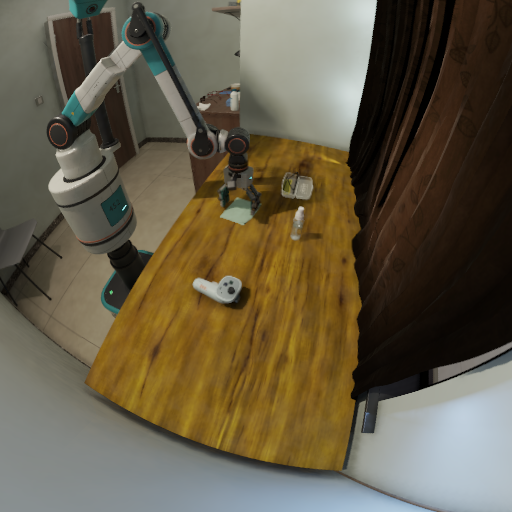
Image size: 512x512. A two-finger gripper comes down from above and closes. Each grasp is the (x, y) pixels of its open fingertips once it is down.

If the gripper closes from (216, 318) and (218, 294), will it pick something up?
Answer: No

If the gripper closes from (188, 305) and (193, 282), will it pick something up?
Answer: No

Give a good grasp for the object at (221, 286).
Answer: [[215, 307], [218, 280]]

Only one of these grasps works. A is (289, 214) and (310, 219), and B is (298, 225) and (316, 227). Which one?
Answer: A

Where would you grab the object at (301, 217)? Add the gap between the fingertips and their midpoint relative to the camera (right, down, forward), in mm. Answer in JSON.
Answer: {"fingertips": [[290, 216], [308, 217]], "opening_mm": 54, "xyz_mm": [132, -118, 695]}

